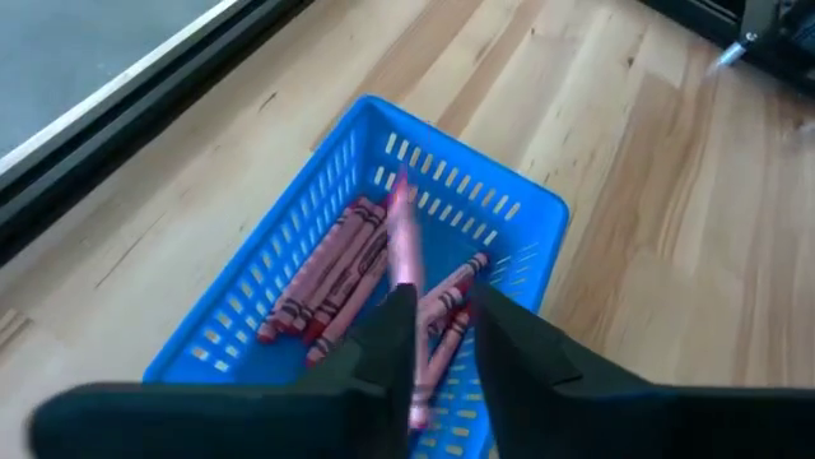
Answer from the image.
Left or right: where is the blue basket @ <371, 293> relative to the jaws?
Left

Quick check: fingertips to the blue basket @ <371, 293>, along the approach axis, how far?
9.0 cm

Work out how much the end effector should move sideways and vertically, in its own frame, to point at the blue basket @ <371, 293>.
Left 3.0 cm, then down 4.5 cm

